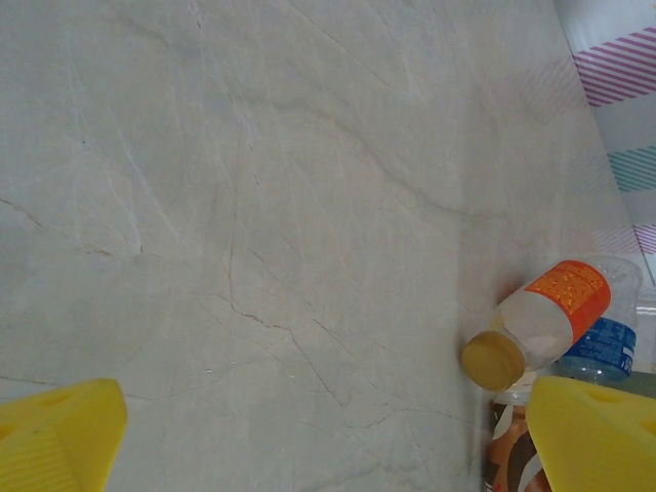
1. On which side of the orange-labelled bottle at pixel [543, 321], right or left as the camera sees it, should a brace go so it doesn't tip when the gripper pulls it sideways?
left
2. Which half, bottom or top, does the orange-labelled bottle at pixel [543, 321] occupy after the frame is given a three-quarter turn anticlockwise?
bottom
